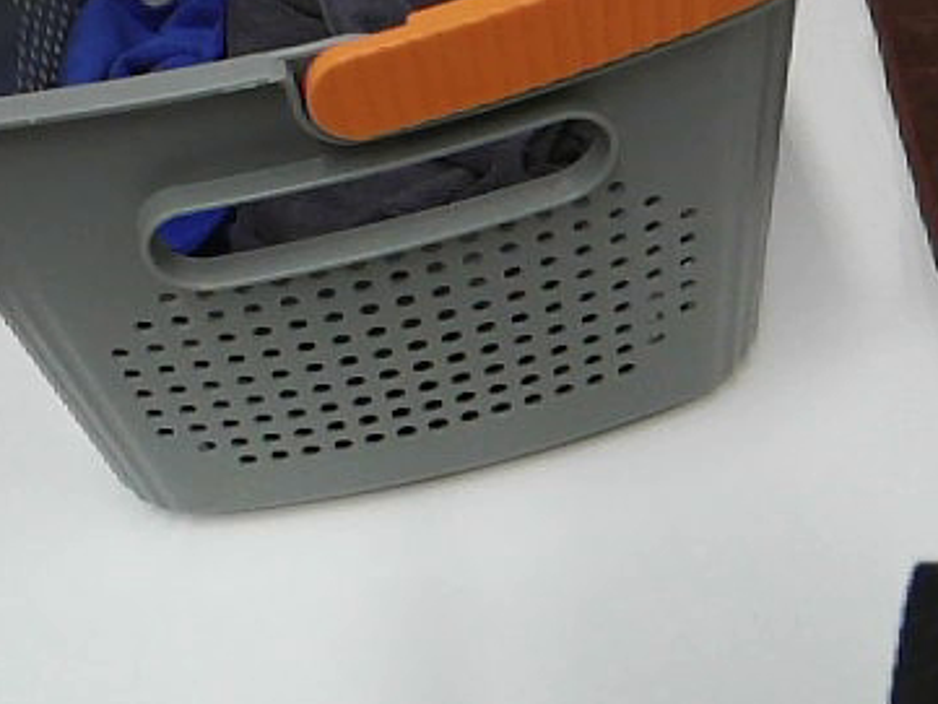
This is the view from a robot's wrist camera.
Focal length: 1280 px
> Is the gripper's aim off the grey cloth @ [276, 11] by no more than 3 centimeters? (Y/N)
N
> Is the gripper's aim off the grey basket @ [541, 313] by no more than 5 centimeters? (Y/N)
N
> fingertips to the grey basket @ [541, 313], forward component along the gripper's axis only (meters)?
0.247 meters
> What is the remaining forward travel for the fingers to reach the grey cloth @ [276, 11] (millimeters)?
419 millimeters
